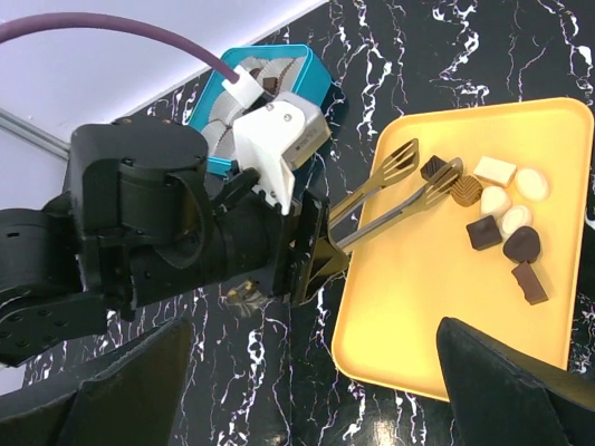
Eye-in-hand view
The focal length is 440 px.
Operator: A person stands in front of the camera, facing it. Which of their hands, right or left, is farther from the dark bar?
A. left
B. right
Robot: B
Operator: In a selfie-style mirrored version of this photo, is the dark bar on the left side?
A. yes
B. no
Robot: A
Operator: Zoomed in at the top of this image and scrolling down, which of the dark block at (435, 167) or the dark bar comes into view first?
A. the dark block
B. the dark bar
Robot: A
